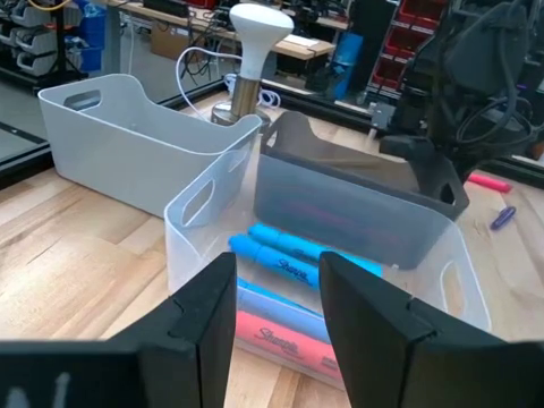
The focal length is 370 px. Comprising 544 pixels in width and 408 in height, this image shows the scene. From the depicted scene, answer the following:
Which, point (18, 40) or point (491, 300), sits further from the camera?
point (18, 40)

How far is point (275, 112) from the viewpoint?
70.9cm

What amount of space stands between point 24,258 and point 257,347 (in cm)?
18.6

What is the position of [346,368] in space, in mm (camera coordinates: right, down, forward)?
(18, 39, 88)

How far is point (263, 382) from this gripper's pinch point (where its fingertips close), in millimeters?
148

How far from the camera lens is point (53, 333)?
0.714 feet

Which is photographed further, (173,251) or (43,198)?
(43,198)

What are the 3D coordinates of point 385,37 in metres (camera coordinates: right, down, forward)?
(1.240, -1.822, 4.105)

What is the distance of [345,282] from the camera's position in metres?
0.09

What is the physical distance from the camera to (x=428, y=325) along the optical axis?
0.07 meters

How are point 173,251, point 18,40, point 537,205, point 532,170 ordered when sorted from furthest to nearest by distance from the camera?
point 18,40, point 532,170, point 537,205, point 173,251

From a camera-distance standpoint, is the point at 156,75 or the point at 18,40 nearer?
the point at 18,40

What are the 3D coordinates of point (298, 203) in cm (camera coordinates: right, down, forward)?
(2.4, -0.1, 34.3)

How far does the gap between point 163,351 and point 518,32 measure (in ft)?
1.38

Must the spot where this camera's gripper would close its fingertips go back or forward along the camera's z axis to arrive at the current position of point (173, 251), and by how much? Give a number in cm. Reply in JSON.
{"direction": "forward", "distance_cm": 11.4}

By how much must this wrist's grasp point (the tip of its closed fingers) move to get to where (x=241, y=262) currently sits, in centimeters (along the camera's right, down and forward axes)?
(-2.9, 3.1, 20.7)

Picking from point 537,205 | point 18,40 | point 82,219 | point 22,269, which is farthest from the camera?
point 18,40

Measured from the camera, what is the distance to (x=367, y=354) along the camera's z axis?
3.00 inches

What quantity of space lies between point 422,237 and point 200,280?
28.5cm

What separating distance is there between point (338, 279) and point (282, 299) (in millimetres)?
192

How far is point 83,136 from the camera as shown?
31.9cm

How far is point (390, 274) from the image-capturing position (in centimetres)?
34.8

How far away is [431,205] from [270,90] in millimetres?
550

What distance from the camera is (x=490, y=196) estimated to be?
1.941 ft

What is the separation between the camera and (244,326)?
240mm

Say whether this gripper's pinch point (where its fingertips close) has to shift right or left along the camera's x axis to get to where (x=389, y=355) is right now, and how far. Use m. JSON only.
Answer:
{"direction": "right", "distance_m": 0.019}

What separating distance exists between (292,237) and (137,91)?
268 mm
